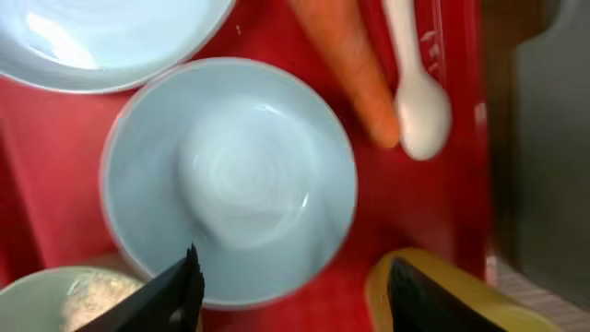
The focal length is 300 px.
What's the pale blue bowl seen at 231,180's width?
The width of the pale blue bowl seen at 231,180 is 0.118 metres.
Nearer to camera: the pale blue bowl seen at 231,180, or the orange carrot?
Of the pale blue bowl seen at 231,180 and the orange carrot, the shallower in depth is the orange carrot.
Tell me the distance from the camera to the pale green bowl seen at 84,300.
In this image, the depth of the pale green bowl seen at 84,300 is roughly 0.188 metres.
